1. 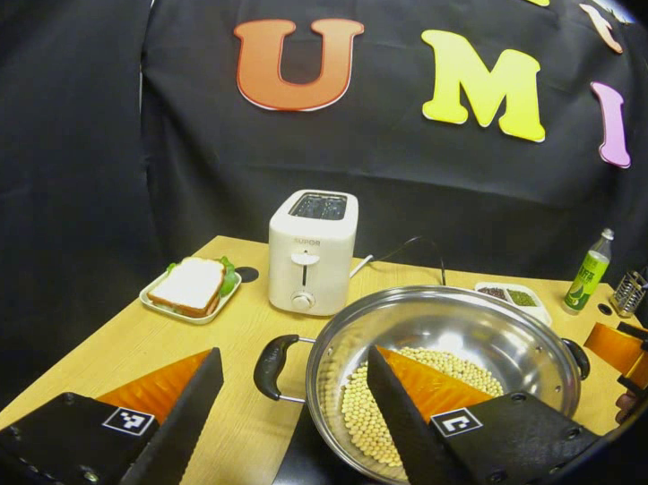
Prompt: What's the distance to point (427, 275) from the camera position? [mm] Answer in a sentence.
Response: The camera's distance to point (427, 275) comes out to 565 millimeters.

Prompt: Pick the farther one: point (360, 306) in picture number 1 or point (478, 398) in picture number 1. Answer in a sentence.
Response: Of point (360, 306) in picture number 1 and point (478, 398) in picture number 1, the one with the larger depth is point (360, 306) in picture number 1.

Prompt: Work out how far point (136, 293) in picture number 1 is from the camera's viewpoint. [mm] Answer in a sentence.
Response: The range from the camera to point (136, 293) in picture number 1 is 638 millimeters.

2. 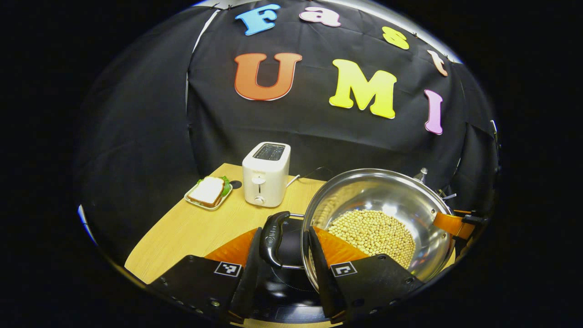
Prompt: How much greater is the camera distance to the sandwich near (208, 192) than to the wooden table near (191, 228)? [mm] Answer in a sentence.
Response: Relative to the wooden table near (191, 228), the sandwich near (208, 192) is further back by 99 millimeters.

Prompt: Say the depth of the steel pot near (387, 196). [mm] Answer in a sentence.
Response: The steel pot near (387, 196) appears at a camera distance of 227 millimeters.

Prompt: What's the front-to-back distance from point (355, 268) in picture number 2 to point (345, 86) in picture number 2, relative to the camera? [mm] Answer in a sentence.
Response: The extra depth of point (345, 86) in picture number 2 over point (355, 268) in picture number 2 is 463 millimeters.

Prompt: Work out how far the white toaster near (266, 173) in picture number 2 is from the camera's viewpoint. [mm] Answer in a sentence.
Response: The camera sees the white toaster near (266, 173) in picture number 2 at a depth of 370 millimeters.

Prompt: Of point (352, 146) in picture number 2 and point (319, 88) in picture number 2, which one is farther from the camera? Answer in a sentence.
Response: For point (319, 88) in picture number 2 versus point (352, 146) in picture number 2, the deeper object is point (352, 146) in picture number 2.

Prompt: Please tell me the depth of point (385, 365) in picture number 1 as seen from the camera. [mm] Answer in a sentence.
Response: Seen from the camera, point (385, 365) in picture number 1 lies at a depth of 123 millimeters.

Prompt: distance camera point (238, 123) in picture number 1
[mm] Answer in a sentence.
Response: The camera's distance to point (238, 123) in picture number 1 comes out to 591 millimeters.

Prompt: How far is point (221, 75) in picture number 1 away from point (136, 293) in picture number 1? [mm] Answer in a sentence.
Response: The straight-line distance between point (221, 75) in picture number 1 and point (136, 293) in picture number 1 is 671 millimeters.

